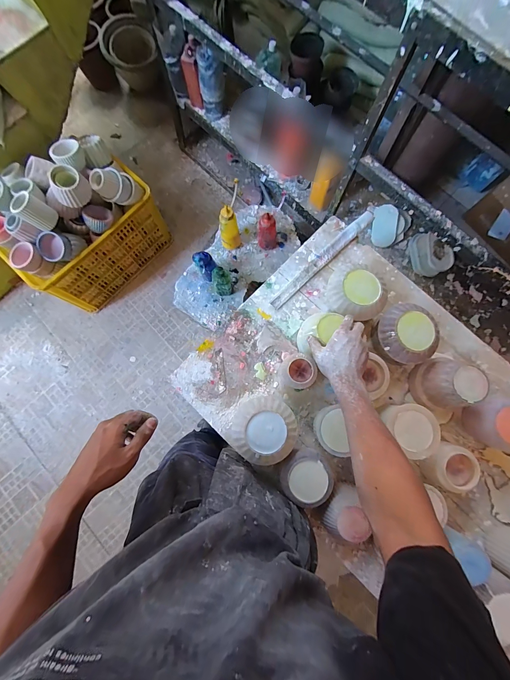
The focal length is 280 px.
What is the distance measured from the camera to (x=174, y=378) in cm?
66.4

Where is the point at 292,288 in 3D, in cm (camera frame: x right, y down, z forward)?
(9.3, -12.6, 69.6)

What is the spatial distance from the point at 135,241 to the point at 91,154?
0.35 metres

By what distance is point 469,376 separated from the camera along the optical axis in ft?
1.79

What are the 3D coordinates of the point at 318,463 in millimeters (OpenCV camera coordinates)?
(125, 243, 560)

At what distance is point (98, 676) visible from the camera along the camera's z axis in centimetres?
17.7

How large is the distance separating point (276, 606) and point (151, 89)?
7.511ft

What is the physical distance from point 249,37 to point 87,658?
85.63 inches

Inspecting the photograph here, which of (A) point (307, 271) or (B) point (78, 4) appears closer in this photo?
(A) point (307, 271)

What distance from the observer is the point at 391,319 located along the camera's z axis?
59.2 centimetres

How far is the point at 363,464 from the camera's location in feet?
1.28

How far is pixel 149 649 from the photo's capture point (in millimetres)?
200

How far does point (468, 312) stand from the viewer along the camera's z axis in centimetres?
111.9

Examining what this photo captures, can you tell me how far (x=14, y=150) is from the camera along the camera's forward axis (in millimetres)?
1030

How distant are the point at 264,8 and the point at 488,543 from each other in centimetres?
230.2

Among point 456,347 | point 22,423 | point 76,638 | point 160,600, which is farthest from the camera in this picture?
point 22,423

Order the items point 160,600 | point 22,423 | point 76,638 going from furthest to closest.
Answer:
point 22,423 > point 160,600 > point 76,638

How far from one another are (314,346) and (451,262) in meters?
0.89

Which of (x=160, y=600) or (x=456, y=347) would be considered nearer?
(x=160, y=600)

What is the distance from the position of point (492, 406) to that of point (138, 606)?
0.67m

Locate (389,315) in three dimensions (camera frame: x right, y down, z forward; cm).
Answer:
(28.5, -5.3, 59.9)

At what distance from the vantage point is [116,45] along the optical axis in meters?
1.60

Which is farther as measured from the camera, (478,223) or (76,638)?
(478,223)
